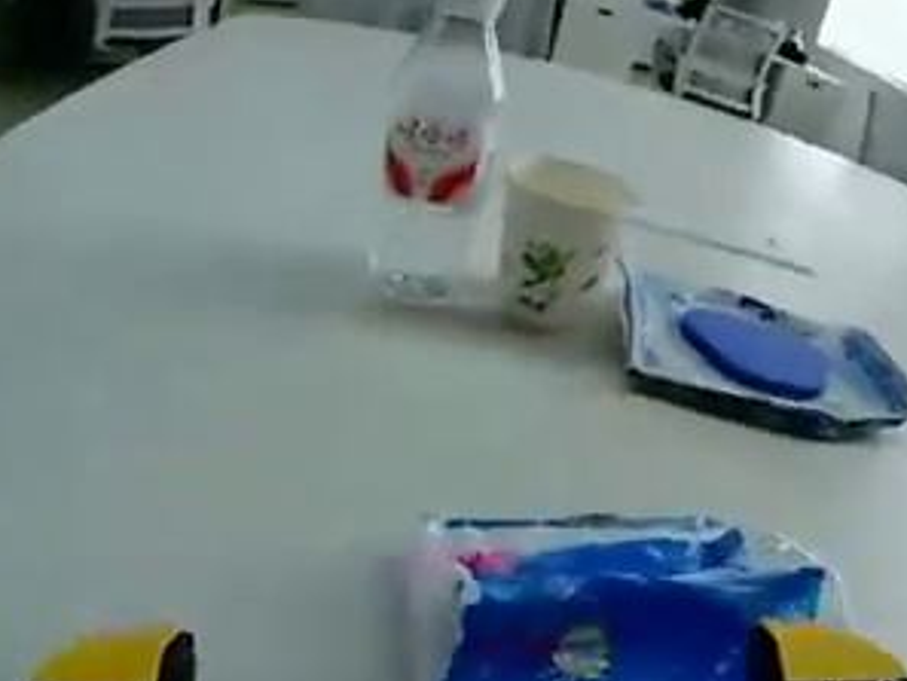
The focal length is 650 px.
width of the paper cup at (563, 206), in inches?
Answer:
Around 2.2 inches, I'd say.
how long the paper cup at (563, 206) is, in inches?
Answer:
Looks like 3.8 inches.
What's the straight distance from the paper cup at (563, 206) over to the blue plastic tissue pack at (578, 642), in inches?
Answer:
It comes to 8.0 inches.
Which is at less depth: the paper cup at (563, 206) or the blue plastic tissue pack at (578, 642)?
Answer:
The blue plastic tissue pack, it seems.
